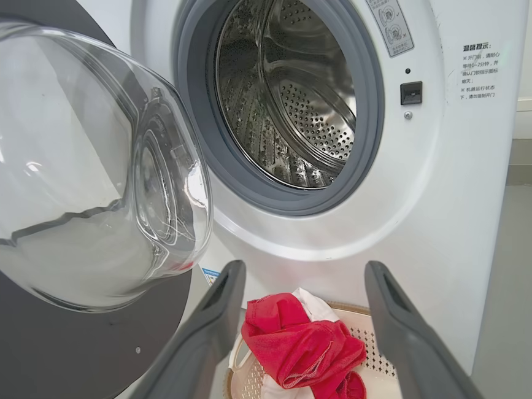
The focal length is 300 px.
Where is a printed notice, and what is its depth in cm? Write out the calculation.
Pixel: (480, 56)
Edges: (476, 101), (482, 43)
Apparent span = √((482 - 476)² + (101 - 43)²) = 58 px
True span ≈ 4.7 cm
Depth = focal length · true span / apparent span = 300 · 4.7 / 58 = 24.3 cm
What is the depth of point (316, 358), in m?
0.427
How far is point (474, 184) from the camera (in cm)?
31.2
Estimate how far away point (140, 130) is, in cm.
30.6
